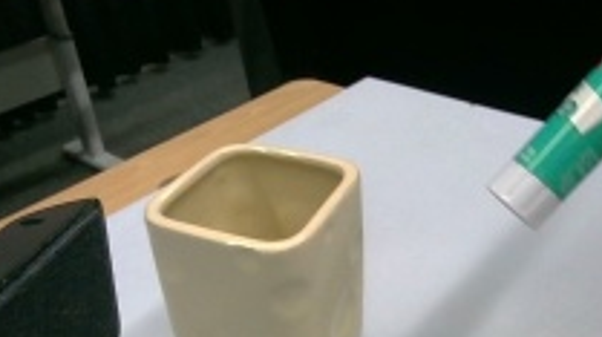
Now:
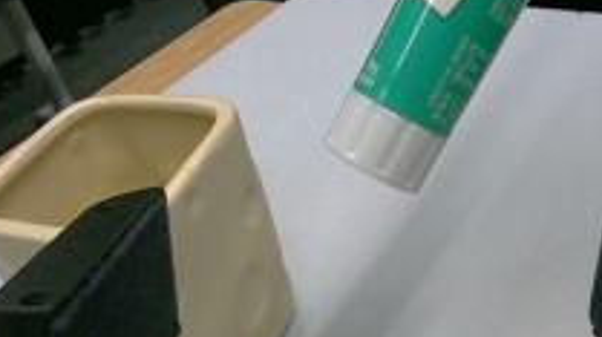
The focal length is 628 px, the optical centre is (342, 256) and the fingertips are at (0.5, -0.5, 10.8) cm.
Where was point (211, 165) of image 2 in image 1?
[342, 209]
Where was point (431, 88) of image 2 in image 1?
[564, 170]
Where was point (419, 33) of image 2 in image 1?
[562, 138]
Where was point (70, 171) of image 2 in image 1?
[209, 197]
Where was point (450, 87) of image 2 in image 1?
[574, 173]
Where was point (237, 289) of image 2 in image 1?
[337, 306]
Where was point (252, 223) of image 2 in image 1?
[353, 257]
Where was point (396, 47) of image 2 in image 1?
[544, 142]
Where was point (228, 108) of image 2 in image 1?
[353, 168]
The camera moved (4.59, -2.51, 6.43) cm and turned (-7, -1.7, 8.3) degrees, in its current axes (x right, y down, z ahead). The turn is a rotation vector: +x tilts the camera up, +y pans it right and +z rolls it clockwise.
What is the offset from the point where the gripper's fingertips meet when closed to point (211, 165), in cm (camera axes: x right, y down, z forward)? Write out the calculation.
In image 1: (342, 209)
Lens distortion: small
Without the rotation = (342, 209) rotated by (7, 1.7, -8.3) degrees = (348, 130)
Disparity in x = 348 − 211 = 137 px
Pixels from centre = 348 − 342 = 6 px
Depth = (focal length × move right − pixels from centre × move ahead) / disparity = (628 × 4.59 − 6 × 6.43) / 137 = (2882.52 − 38.58) / 137 = 2843.94 / 137 = 20.8 cm
Right of the camera = (x − centre x) × depth / focal length = (211 − 342) × 20.8 / 628 = -4.3 cm
Down from the camera = (y − centre y) × depth / focal length = (165 − 256) × 20.8 / 628 = -3.0 cm
Offset = (right, down, depth) − fingertips = (-4.3, -3.0, 20.8) − (0.5, -0.5, 10.8) = (-4.8, -2.5, 10.0) cm
Between the fingers? no
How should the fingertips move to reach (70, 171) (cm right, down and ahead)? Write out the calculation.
In image 1: (209, 197)
Lens distortion: small
Without the rotation = (209, 197) rotated by (7, 1.7, -8.3) degrees = (213, 138)
Disparity in x = 213 − 70 = 143 px
Pixels from centre = 213 − 342 = -129 px
Depth = (focal length × move right − pixels from centre × move ahead) / disparity = (628 × 4.59 − (-129) × 6.43) / 143 = (2882.52 − (-829.47)) / 143 = 3711.99 / 143 = 26.0 cm
Right of the camera = (x − centre x) × depth / focal length = (70 − 342) × 26.0 / 628 = -11.3 cm
Down from the camera = (y − centre y) × depth / focal length = (171 − 256) × 26.0 / 628 = -3.5 cm
Offset = (right, down, depth) − fingertips = (-11.3, -3.5, 26.0) − (0.5, -0.5, 10.8) = (-11.8, -3.0, 15.2) cm
Between the fingers? no
